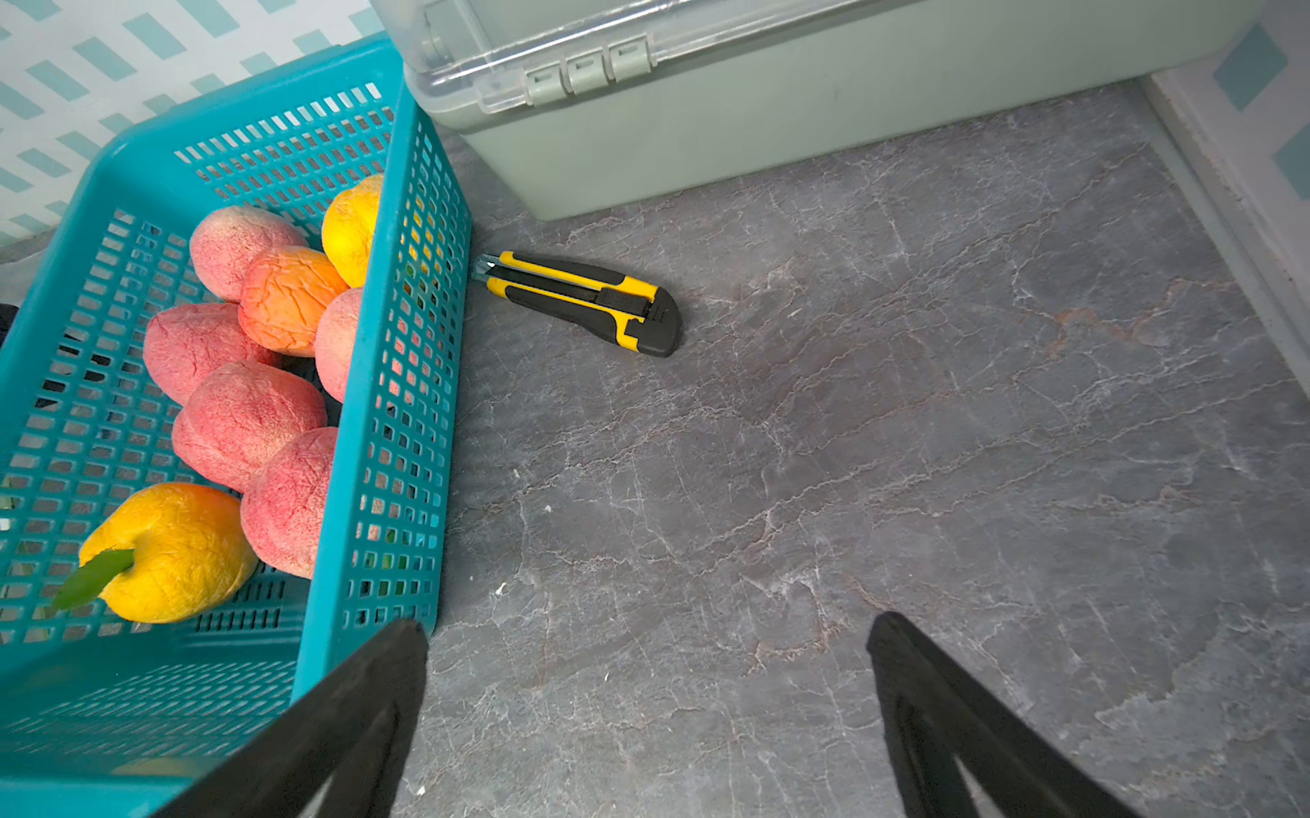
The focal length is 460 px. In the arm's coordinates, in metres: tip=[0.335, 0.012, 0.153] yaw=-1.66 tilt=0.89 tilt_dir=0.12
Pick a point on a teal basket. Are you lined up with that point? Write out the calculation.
Teal basket: pixel (129, 705)
Spot straight below the gripper: (720, 628)
Offset right in the image: about -0.284 m
Offset up in the image: about -0.035 m
Image right, in the arm's axes = (cos(yaw), sin(yaw)) = (cos(-1.66), sin(-1.66)) = (-0.089, -0.996)
Image up, in the arm's axes = (-sin(yaw), cos(yaw)) = (0.996, -0.089)
Move = offset right * image right + offset up * image up = -0.284 * (-0.089, -0.996) + (-0.035) * (0.996, -0.089) = (-0.010, 0.286) m
New position = tip + move = (0.335, 0.012) + (-0.010, 0.286) = (0.325, 0.298) m
Distance to move = sqrt((-0.010)^2 + 0.286^2) = 0.286 m
Lined up (within 0.02 m)? 0.286 >= 0.02, so no
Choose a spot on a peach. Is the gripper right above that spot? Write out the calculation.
Peach: pixel (252, 407)
Spot straight below the gripper: (720, 628)
Offset right in the image: about -0.253 m
Offset up in the image: about 0.104 m
Image right, in the arm's axes = (cos(yaw), sin(yaw)) = (cos(-1.66), sin(-1.66)) = (-0.089, -0.996)
Image up, in the arm's axes = (-sin(yaw), cos(yaw)) = (0.996, -0.089)
Move = offset right * image right + offset up * image up = -0.253 * (-0.089, -0.996) + 0.104 * (0.996, -0.089) = (0.126, 0.243) m
New position = tip + move = (0.335, 0.012) + (0.126, 0.243) = (0.461, 0.255) m
Distance to move = sqrt(0.126^2 + 0.243^2) = 0.274 m
Lined up (within 0.02 m)? 0.274 >= 0.02, so no
